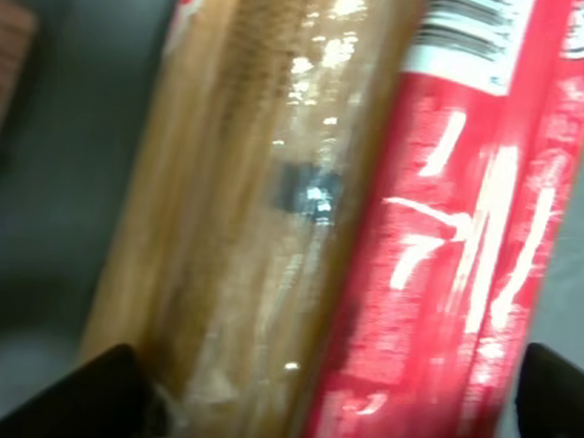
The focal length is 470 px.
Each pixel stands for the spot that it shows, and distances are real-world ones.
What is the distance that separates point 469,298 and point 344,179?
0.02m

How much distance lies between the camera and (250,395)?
7.3 centimetres

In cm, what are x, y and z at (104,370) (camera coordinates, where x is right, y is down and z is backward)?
(-3.2, 2.6, -8.2)

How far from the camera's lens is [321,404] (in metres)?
0.07

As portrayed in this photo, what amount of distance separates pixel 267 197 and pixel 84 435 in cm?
4.7

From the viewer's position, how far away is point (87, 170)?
104 millimetres

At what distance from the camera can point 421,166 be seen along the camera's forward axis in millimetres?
61

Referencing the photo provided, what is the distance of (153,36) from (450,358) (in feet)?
0.29

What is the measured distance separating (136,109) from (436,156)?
0.07 m

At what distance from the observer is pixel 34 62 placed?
0.307 ft

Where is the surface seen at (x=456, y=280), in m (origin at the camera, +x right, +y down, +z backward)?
(0.023, 0.008, -0.063)

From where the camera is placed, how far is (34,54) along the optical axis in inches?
3.67

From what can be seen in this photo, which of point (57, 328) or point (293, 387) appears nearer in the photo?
point (293, 387)

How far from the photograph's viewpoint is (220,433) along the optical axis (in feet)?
0.24

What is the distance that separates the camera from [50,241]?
0.344 ft

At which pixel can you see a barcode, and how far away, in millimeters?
(470, 12), 63 millimeters

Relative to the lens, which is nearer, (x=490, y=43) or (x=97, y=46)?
(x=490, y=43)

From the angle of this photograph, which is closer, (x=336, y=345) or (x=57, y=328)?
(x=336, y=345)

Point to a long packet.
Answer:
(436, 233)
